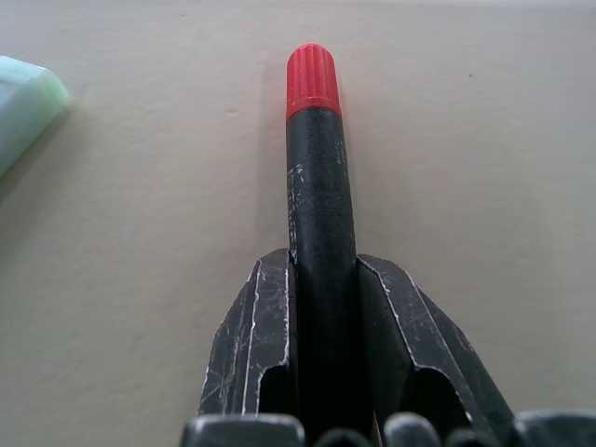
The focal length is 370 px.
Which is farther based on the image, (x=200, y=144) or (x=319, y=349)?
(x=200, y=144)

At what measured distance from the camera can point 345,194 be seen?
3.83 inches

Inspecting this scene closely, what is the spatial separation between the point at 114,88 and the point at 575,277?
0.162m

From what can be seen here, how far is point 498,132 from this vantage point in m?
0.128

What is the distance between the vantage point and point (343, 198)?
3.79 inches

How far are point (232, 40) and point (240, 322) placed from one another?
0.404ft

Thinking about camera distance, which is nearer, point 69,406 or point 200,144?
point 69,406

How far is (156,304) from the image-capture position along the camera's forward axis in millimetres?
96

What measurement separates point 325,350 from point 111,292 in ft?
0.194

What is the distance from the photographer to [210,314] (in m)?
0.096

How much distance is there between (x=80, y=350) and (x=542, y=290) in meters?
0.123

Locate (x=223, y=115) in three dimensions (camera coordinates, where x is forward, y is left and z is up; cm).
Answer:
(12.9, 2.5, 3.9)

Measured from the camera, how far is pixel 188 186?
11.4 cm

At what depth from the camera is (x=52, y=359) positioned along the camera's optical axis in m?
0.089

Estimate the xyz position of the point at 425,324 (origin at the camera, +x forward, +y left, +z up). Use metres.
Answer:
(0.065, -0.023, -0.018)

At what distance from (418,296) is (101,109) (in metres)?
0.122

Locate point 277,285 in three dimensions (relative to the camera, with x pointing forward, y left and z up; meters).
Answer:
(0.074, 0.003, -0.012)

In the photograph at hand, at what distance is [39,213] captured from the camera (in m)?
0.108

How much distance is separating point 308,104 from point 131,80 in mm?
72

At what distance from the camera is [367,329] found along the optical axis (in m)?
0.080
